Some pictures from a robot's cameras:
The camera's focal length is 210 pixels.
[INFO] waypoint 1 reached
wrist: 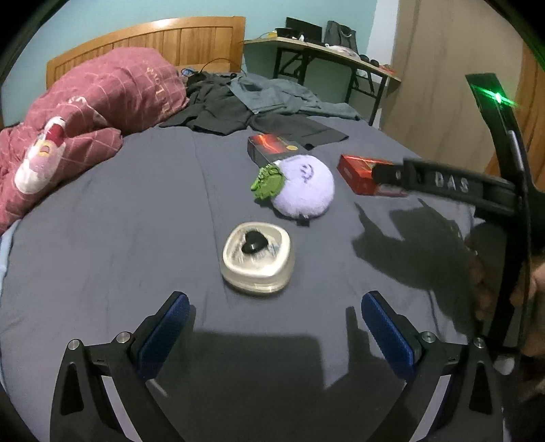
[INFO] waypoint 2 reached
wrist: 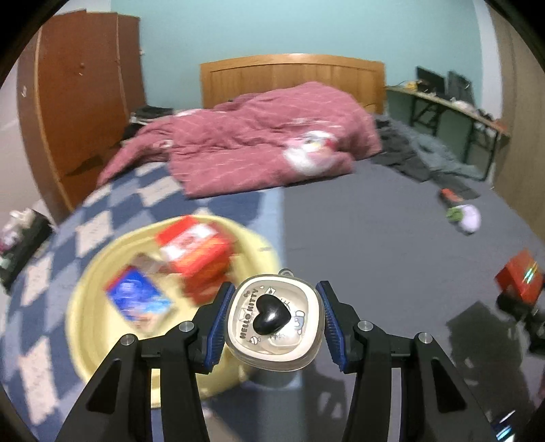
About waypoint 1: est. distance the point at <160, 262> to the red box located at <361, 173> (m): 0.223
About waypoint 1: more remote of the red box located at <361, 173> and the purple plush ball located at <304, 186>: red box
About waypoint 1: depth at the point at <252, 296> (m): 0.131
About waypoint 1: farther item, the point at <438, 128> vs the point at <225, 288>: point at <438, 128>
